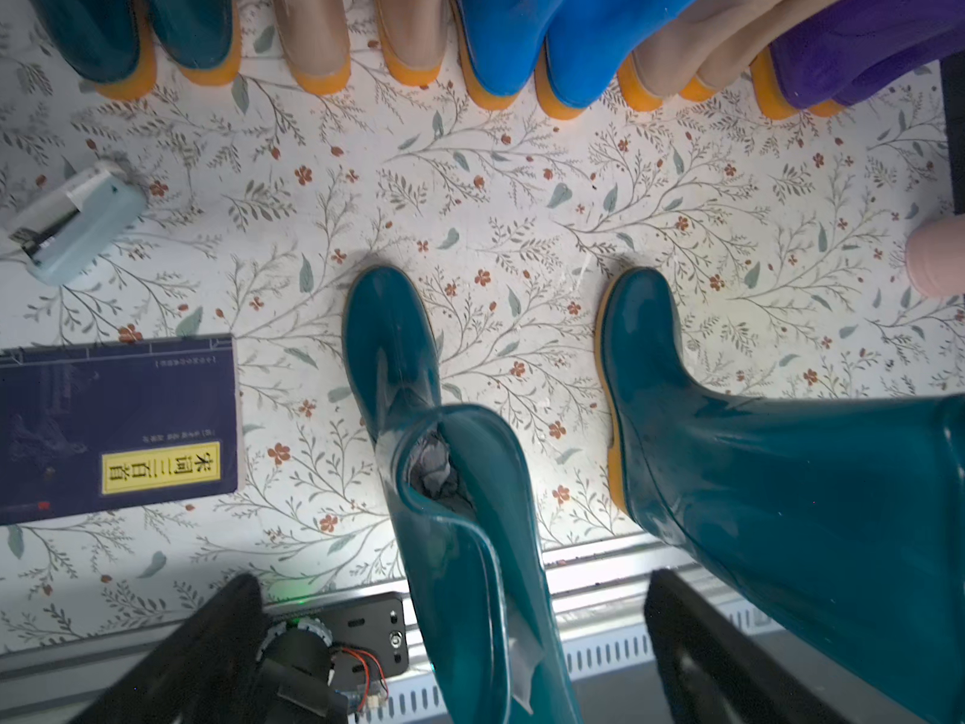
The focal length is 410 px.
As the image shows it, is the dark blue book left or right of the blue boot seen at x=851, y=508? left
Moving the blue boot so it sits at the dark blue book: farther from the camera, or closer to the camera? farther
